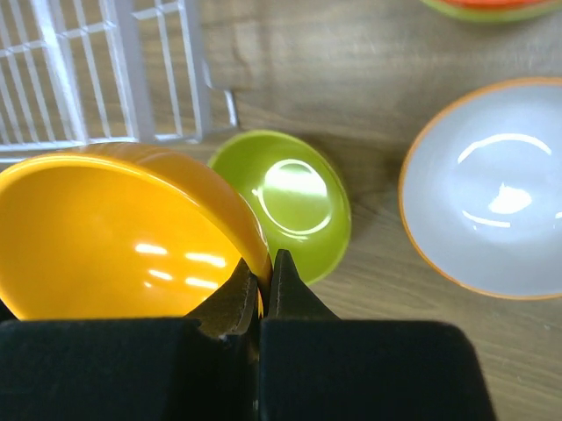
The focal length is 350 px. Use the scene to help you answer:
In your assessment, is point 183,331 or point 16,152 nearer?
point 183,331

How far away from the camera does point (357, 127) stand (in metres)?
0.243

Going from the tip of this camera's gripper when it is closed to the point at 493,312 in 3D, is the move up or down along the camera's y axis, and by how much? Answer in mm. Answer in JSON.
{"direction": "down", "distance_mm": 52}

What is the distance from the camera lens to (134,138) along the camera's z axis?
190mm

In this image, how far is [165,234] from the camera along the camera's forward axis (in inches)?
6.37

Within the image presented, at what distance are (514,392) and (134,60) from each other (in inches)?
13.40

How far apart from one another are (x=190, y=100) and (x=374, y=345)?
11.80 inches

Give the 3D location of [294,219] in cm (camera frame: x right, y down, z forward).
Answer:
(0.9, 0.6, 28.4)

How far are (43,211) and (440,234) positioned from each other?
203 mm

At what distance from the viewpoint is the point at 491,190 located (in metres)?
0.210

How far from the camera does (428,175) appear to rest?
201mm

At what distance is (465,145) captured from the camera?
0.202 metres

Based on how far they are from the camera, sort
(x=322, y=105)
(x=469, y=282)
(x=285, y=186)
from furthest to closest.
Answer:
(x=285, y=186) > (x=322, y=105) > (x=469, y=282)

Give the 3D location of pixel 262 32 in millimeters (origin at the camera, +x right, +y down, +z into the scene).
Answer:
(-16, -132, 251)

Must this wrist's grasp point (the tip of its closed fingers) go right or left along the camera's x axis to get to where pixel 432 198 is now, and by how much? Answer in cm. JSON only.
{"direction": "right", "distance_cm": 9.7}

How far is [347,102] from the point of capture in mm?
240

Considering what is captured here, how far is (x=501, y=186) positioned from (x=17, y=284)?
10.02 inches

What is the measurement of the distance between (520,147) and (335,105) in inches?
4.60

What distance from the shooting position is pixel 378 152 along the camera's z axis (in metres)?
0.242

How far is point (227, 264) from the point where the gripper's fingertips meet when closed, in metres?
0.023

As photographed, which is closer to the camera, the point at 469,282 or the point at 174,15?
the point at 469,282

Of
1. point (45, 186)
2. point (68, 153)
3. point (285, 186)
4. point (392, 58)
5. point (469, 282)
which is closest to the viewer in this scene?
point (68, 153)

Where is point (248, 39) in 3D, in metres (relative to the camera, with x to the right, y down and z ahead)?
(-0.026, -0.129, 0.257)

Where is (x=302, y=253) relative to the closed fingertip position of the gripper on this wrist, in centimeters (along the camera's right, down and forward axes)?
(2.1, 1.3, 12.4)

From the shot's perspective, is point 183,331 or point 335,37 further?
point 335,37

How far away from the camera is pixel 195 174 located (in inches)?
4.27

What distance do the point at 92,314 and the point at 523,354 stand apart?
27.8cm
